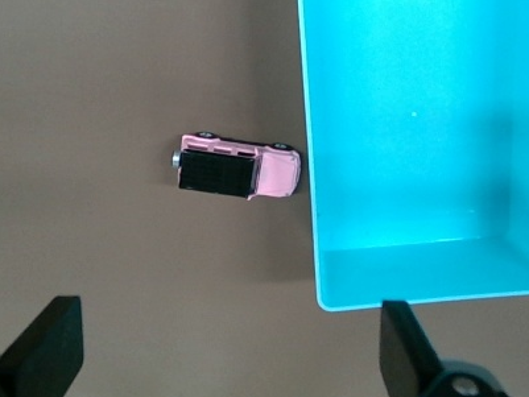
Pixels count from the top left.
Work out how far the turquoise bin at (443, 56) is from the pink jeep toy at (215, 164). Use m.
~0.26 metres
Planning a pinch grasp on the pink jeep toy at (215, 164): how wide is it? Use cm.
~6 centimetres
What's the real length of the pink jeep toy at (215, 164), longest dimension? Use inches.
~5 inches
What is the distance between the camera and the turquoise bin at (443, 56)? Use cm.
~53 centimetres
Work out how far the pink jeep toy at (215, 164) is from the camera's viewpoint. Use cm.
~51 centimetres
